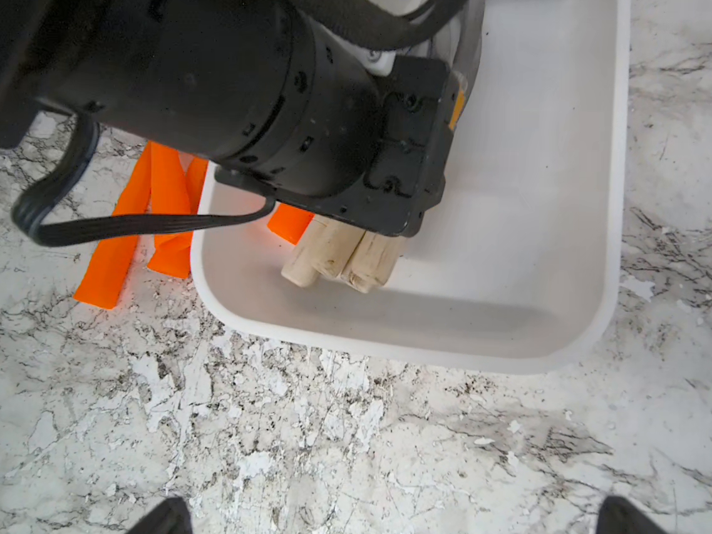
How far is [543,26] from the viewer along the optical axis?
33.1 centimetres

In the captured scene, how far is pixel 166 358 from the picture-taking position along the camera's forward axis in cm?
33.5

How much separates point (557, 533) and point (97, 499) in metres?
0.323

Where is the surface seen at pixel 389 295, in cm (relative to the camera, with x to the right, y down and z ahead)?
(2.6, 2.0, 30.7)

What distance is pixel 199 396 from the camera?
32.1 cm

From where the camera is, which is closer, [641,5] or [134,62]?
[134,62]

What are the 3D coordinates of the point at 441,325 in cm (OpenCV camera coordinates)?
(6.1, 3.8, 29.0)

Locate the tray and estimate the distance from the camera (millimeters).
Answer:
(551, 158), 304 millimeters

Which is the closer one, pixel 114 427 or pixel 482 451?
pixel 482 451

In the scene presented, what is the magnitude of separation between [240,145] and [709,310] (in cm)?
30.2

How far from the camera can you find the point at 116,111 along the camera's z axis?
0.111 meters

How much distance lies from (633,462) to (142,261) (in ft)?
1.265

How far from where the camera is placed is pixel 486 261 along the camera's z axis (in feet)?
0.973

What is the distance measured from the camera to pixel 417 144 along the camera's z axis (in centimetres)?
17.4

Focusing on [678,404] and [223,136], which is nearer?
[223,136]

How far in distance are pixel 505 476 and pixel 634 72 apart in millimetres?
292

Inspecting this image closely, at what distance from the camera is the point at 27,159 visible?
0.414m

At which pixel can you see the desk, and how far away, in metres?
(363, 451), 0.286 metres

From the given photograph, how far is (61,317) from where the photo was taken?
0.363 m
